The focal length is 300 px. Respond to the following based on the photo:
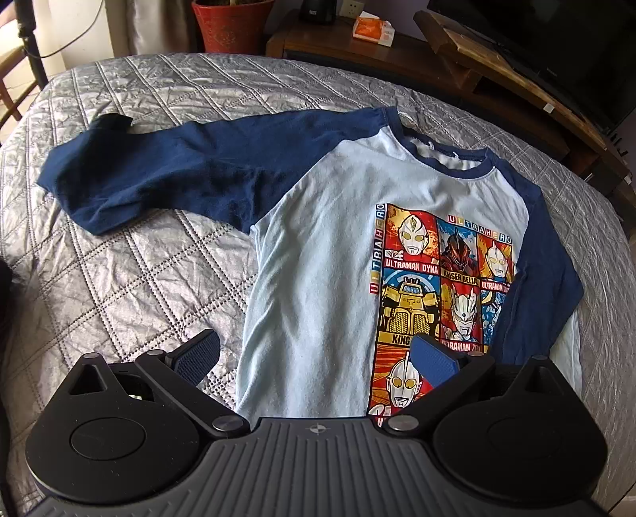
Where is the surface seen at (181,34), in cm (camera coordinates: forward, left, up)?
(69.2, 45.2, 77.9)

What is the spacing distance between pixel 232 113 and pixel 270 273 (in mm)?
211

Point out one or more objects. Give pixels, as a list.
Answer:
- television (557, 35)

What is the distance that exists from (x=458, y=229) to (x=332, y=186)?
0.452ft

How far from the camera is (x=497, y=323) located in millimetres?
239

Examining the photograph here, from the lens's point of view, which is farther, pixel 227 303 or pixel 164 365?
pixel 227 303

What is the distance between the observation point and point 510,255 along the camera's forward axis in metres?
0.285

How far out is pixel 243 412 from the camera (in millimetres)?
177

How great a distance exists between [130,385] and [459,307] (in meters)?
0.252

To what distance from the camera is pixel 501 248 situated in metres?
0.286

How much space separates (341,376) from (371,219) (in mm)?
140

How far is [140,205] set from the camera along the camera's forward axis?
0.220m

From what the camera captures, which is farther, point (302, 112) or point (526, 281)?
point (302, 112)

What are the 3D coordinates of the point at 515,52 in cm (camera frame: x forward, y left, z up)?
(66.6, -71.0, 76.4)

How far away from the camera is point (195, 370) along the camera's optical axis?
0.347 feet

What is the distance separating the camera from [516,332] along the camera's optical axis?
23.2cm

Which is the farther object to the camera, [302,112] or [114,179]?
[302,112]

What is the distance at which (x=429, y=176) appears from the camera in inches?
11.74
